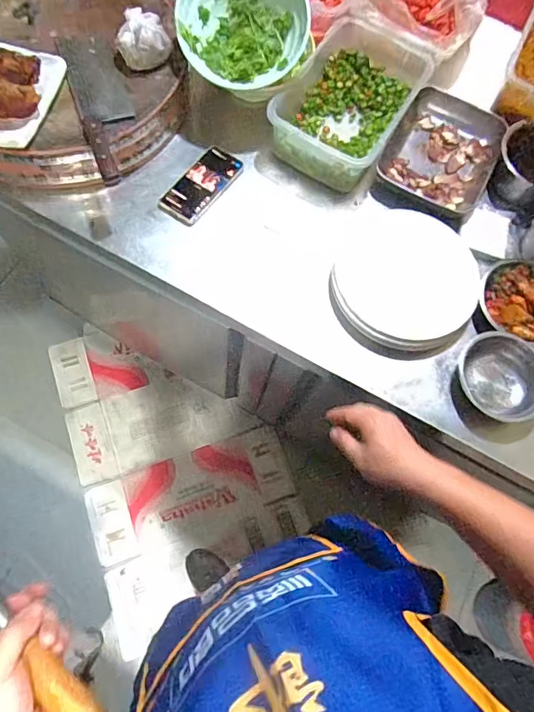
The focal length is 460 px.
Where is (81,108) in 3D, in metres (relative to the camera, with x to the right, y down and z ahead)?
(-0.307, -0.408, 0.762)

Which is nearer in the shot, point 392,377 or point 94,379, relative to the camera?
point 392,377

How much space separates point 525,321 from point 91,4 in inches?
37.58

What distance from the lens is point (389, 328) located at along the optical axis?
778 millimetres

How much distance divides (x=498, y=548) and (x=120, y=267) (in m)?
0.695

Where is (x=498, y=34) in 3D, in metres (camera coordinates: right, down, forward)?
(0.473, -0.659, 0.947)

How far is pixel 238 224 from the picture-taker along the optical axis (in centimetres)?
80.5

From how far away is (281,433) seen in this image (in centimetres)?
145.5

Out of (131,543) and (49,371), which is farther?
(49,371)

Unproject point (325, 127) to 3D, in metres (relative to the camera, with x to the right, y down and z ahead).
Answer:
(0.114, -0.442, 0.893)

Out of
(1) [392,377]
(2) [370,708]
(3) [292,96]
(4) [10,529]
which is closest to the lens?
(2) [370,708]

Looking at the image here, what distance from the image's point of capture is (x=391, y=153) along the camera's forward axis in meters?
0.884

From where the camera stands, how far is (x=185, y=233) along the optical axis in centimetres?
80.8

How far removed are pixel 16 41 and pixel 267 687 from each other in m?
1.010

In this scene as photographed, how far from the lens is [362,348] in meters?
0.776

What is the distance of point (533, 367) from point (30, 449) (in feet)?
4.379

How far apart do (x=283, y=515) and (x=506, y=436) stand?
792 mm

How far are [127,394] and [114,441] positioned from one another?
0.500 ft

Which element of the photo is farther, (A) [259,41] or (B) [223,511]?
(B) [223,511]

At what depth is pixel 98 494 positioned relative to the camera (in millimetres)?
1353

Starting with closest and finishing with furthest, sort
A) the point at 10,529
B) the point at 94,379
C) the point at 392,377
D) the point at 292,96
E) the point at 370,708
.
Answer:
the point at 370,708
the point at 392,377
the point at 292,96
the point at 10,529
the point at 94,379

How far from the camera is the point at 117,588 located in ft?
4.227

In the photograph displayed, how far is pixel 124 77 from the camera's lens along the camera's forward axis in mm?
796
